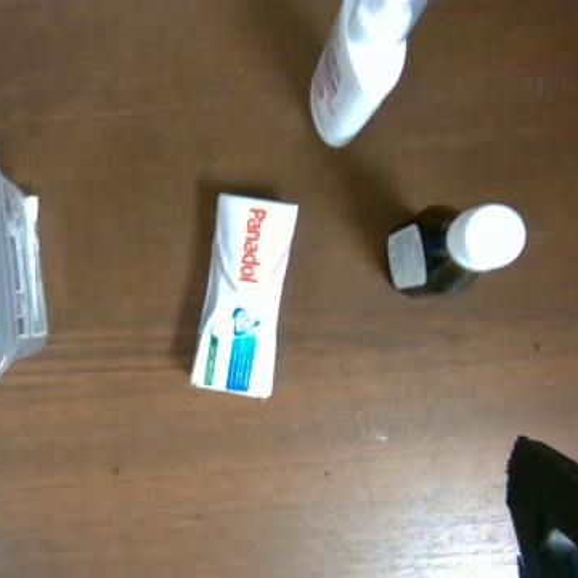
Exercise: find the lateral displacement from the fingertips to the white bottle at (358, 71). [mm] Something like 71 mm right.
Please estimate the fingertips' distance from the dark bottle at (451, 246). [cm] About 20.7 cm straight-line.
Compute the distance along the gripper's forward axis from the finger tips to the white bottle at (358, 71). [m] Close to 0.215 m.
